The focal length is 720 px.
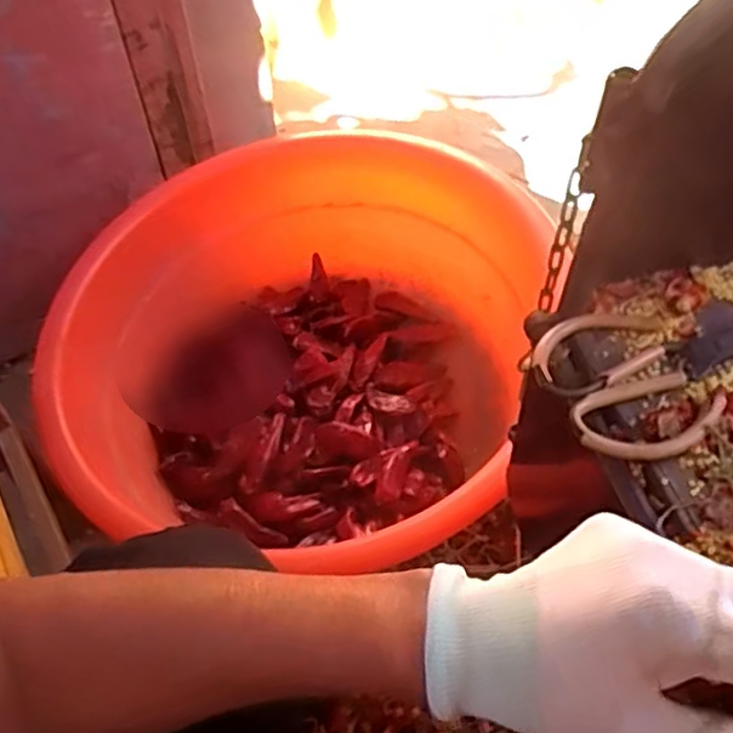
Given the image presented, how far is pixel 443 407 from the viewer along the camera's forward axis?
914 millimetres

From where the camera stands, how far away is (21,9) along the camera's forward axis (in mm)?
747

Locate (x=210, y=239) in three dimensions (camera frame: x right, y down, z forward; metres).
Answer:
(-0.207, -0.168, 0.961)

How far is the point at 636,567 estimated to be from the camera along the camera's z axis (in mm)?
248

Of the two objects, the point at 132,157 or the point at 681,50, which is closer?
the point at 681,50

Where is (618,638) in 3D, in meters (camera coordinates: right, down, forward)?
(0.083, 0.090, 0.239)

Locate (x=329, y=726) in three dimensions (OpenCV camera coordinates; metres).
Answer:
(-0.036, 0.349, 0.692)

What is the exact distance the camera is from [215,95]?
1.043 m

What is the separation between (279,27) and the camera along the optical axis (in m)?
1.318

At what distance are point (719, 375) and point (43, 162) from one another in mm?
776

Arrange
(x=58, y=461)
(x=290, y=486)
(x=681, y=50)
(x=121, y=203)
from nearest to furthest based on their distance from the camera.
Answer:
(x=681, y=50) → (x=58, y=461) → (x=290, y=486) → (x=121, y=203)

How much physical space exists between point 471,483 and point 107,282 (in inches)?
20.13

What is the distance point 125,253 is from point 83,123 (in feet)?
0.514

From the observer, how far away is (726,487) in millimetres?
406

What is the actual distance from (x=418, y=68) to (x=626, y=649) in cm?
152.5

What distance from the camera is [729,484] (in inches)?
16.01

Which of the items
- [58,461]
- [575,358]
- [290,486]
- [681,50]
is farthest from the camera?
[290,486]

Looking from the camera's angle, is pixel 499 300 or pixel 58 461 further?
pixel 499 300

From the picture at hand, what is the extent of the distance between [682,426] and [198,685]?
30.0 cm

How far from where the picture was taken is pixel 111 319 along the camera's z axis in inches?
35.01

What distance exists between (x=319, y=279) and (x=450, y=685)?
81.2 centimetres

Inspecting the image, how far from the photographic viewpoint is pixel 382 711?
683 mm

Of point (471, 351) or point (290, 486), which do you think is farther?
point (471, 351)
